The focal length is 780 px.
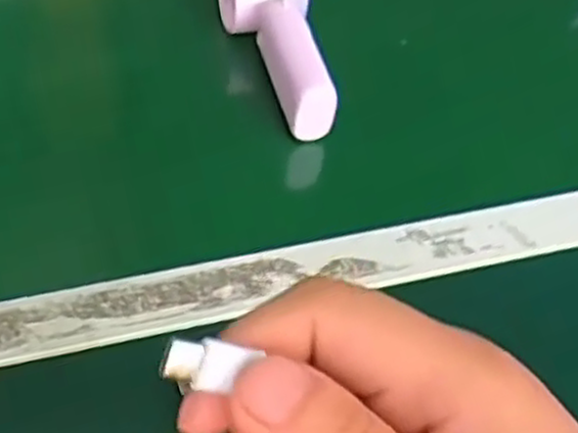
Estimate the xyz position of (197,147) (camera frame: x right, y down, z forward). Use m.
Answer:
(-0.111, -0.083, 0.948)

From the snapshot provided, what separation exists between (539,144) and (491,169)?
0.052 m

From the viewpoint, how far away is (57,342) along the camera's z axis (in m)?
0.388

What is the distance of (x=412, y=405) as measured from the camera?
0.160m

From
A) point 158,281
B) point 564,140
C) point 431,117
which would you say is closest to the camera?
point 158,281

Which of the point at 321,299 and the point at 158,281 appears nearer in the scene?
the point at 321,299

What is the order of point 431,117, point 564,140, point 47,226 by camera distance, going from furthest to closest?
1. point 47,226
2. point 431,117
3. point 564,140

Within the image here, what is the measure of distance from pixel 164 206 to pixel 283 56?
390mm

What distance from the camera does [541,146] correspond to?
667 millimetres

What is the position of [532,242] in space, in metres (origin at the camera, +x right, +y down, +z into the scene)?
(0.140, 0.017, 0.483)

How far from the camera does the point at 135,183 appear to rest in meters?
0.910

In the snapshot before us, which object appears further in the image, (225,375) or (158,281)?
(158,281)

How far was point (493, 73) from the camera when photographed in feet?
2.283

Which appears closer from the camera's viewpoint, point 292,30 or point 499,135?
point 292,30

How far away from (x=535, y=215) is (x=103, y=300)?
264mm

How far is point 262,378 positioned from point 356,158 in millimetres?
661

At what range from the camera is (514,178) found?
69.5 centimetres

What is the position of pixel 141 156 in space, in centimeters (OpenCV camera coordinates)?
(-18.0, -7.3, 94.9)

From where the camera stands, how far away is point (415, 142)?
0.763 metres

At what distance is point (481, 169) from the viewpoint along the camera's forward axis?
0.717m

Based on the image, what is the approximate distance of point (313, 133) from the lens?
520 mm

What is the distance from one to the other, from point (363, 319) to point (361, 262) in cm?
29.4
